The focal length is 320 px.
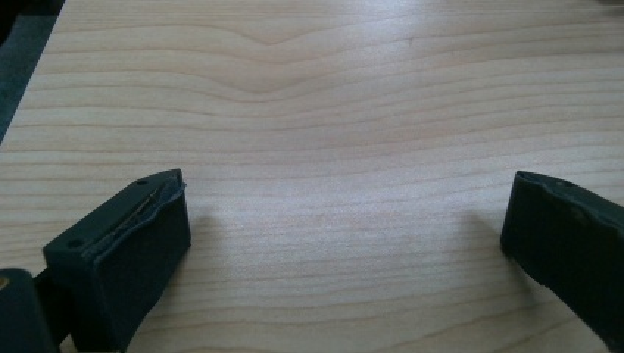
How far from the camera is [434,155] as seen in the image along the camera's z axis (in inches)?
4.36

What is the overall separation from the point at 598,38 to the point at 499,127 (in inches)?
2.64

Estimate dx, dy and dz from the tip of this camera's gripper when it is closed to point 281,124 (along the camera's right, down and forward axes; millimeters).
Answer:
(-21, -21, 4)

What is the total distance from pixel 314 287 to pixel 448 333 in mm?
39

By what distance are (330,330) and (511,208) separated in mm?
58

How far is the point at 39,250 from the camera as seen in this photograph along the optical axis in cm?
9.7

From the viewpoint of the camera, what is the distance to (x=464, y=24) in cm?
13.6

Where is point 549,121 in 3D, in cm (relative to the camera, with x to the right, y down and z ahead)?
(8.7, -2.0, 11.6)

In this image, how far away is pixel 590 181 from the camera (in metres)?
0.106

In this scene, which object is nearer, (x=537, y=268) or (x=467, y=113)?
(x=537, y=268)

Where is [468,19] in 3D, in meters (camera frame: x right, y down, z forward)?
(0.068, -0.068, 0.137)

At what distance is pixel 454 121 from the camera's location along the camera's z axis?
11.6cm

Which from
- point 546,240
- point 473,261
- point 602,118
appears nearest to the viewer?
point 546,240

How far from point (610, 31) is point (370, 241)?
0.140 metres

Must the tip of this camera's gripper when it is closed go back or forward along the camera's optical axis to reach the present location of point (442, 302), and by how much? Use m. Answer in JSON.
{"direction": "back", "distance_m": 0.021}

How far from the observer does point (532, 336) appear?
8.7 cm

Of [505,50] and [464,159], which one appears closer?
[464,159]

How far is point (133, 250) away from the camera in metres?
0.064

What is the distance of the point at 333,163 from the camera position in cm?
11.0

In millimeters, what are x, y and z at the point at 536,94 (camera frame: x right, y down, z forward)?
(86, -31, 121)

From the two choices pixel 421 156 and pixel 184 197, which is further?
pixel 421 156

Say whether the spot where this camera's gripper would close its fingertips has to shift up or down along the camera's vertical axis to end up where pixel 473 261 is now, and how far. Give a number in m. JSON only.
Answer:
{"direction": "down", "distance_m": 0.023}

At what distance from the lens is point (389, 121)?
116mm

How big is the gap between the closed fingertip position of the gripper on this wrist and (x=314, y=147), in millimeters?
15

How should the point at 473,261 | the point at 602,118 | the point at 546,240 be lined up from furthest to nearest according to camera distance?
the point at 602,118, the point at 473,261, the point at 546,240

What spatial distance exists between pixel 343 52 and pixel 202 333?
11.2 cm

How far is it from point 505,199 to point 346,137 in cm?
5.6
